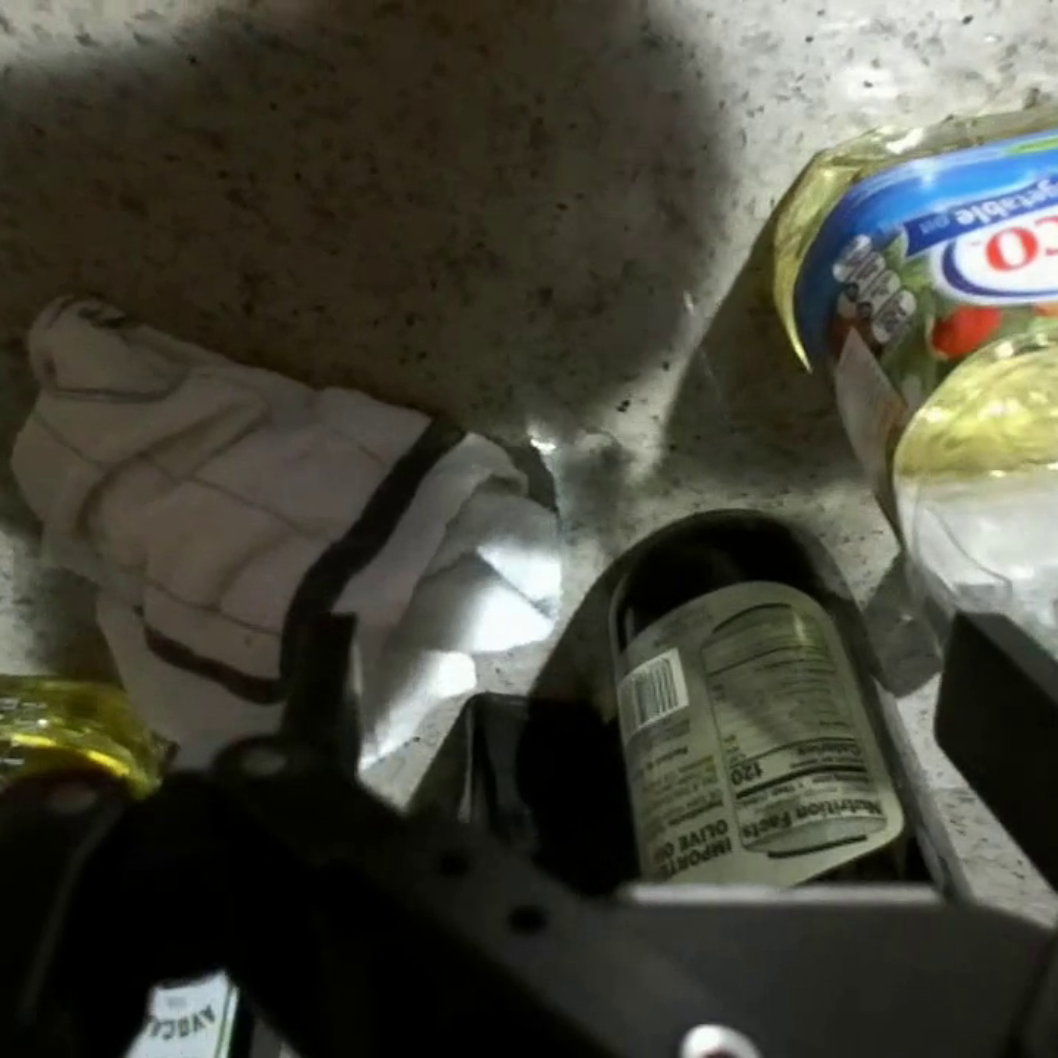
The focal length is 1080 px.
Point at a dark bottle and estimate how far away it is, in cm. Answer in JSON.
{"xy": [772, 805], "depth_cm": 29.8}
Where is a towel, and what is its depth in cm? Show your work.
Position in the image: (256, 501)
Opposite edges: (22, 493), (485, 653)
Size in pixels = sqrt((485 - 22)^2 + (653 - 493)^2) = 490 px
Actual size: about 15.1 cm
Distance from the camera = focal length * actual size / size in pixels = 1080 * 15.1 / 490 = 33.3 cm
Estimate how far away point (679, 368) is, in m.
0.348
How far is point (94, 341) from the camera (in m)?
0.315
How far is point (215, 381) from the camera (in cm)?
31.9
